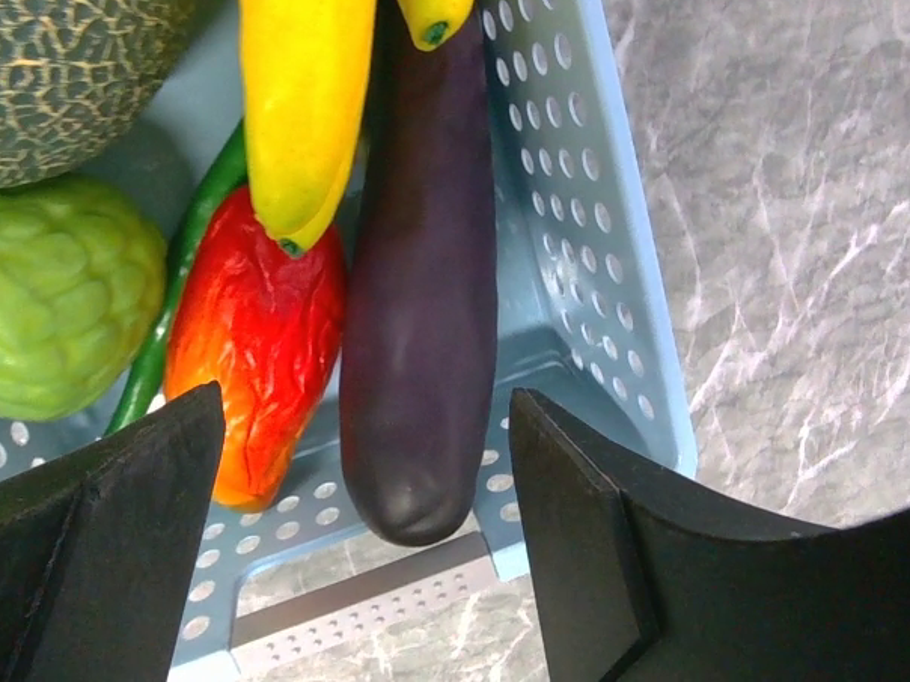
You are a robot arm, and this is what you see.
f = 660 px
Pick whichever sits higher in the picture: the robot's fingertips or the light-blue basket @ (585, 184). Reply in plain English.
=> The light-blue basket @ (585, 184) is higher in the picture.
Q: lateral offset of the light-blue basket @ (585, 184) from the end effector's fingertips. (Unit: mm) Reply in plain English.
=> The horizontal offset in the image from the tool tip to the light-blue basket @ (585, 184) is 59 mm right.
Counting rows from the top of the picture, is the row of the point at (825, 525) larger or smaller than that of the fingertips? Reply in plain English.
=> The row number is larger for the point at (825, 525).
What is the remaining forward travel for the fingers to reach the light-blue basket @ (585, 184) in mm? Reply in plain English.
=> Counting only the direction the gripper points, the light-blue basket @ (585, 184) is ahead of the jaw tips by 64 mm.
